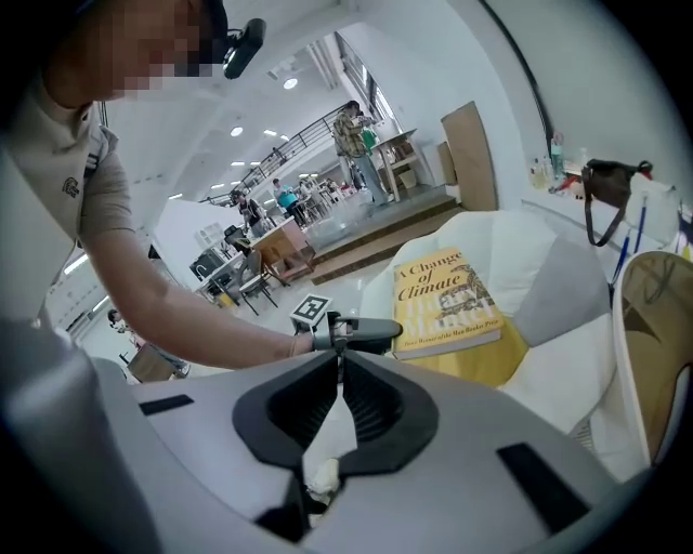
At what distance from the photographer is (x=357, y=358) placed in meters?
0.09

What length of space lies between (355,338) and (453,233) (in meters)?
0.44

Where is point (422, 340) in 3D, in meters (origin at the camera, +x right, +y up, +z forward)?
(0.108, -0.095, 0.214)

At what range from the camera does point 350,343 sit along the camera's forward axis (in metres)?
0.24

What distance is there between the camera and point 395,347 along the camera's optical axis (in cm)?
23.1

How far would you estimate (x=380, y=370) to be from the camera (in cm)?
7.8

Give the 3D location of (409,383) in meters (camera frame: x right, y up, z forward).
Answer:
(0.029, -0.052, 0.067)

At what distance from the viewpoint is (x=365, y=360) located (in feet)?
0.30

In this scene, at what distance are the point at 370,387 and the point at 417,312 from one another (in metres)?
0.21

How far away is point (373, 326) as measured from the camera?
245 millimetres

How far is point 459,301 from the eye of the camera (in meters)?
0.23

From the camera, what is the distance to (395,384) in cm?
6.6

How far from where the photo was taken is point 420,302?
27.4 cm

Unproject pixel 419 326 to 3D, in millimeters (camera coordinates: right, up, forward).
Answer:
(111, -80, 235)

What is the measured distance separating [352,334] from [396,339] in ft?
0.23
